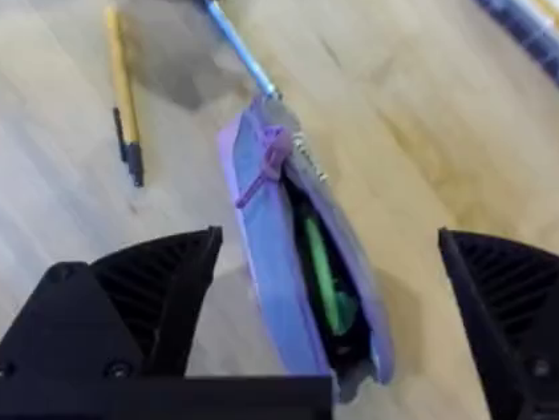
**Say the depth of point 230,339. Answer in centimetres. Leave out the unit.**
38.3

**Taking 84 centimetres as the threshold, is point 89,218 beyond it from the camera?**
no

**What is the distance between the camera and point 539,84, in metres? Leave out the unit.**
0.438

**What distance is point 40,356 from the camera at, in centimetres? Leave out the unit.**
11.9

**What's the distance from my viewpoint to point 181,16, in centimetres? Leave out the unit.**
40.9

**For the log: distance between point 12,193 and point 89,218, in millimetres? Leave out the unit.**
57

